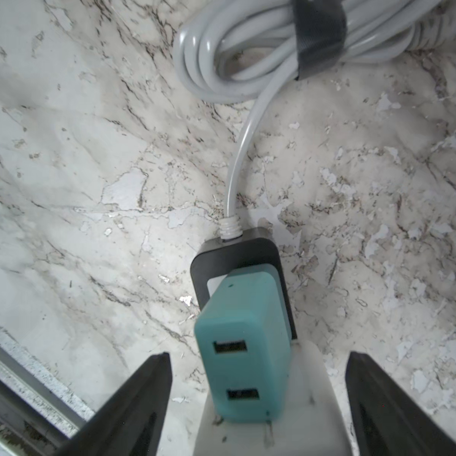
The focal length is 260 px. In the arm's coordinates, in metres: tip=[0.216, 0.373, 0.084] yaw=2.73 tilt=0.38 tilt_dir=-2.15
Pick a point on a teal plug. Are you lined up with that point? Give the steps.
Teal plug: pixel (243, 325)
Where the gripper would land: (253, 372)
Gap right in the image ≈ -0.004 m
Gap up in the image ≈ 0.020 m
Image right, in the arm's axes = (cos(yaw), sin(yaw)) = (cos(2.73), sin(2.73)) = (-0.916, 0.400)
Image up, in the arm's axes = (-sin(yaw), cos(yaw)) = (-0.400, -0.916)
Move = gap right × image right + gap up × image up = -0.004 × (-0.916, 0.400) + 0.020 × (-0.400, -0.916) = (-0.004, -0.020) m
Target = tip + move = (0.216, 0.373) + (-0.004, -0.020) = (0.212, 0.353) m
Distance to move = √((-0.004)² + (-0.020)²) = 0.02040 m
Lined up (within 0.02 m)? 0.02040 ≥ 0.02, so no
